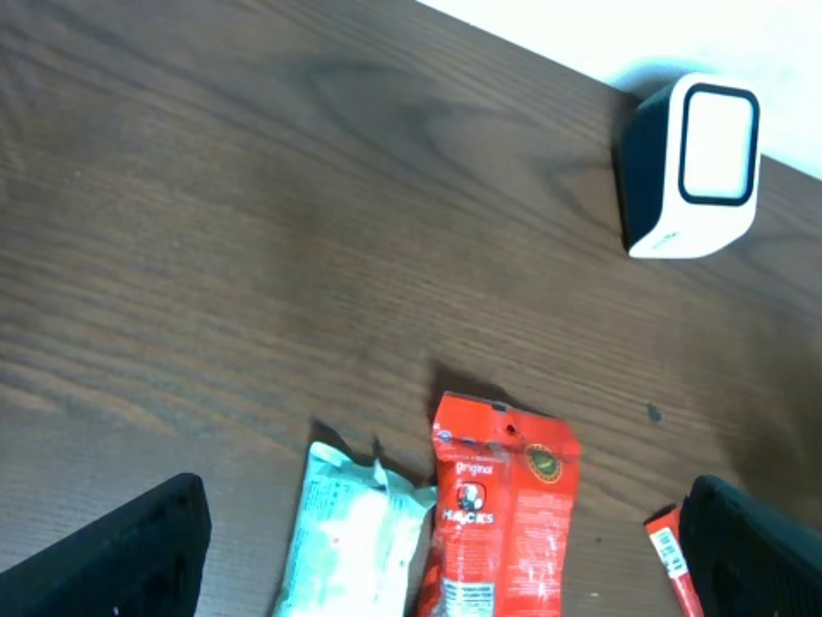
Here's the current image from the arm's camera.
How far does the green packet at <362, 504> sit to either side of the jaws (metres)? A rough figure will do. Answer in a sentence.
The side offset from the fingertips to the green packet at <362, 504> works out to 0.04 metres to the left.
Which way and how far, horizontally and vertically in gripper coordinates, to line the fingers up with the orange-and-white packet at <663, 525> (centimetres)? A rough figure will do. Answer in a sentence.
The sideways and vertical offset from the gripper's axis to the orange-and-white packet at <663, 525> is 17 centimetres to the right and 25 centimetres down.
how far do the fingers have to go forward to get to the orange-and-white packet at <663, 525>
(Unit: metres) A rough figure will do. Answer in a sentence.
Ignoring sideways offset, the orange-and-white packet at <663, 525> is ahead of the fingertips along the approach axis by 0.23 metres.
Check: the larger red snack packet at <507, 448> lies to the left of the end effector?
Nope.
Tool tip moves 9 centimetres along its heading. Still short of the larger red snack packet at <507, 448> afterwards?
Yep.
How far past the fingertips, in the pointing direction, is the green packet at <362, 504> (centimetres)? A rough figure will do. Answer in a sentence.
Looking down the gripper's axis, the fingertips are behind the green packet at <362, 504> by 17 centimetres.
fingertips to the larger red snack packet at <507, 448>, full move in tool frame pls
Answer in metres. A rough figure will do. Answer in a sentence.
The fingertips will meet the larger red snack packet at <507, 448> after a gripper-frame move of 0.04 metres to the right, 0.16 metres down and 0.21 metres forward.
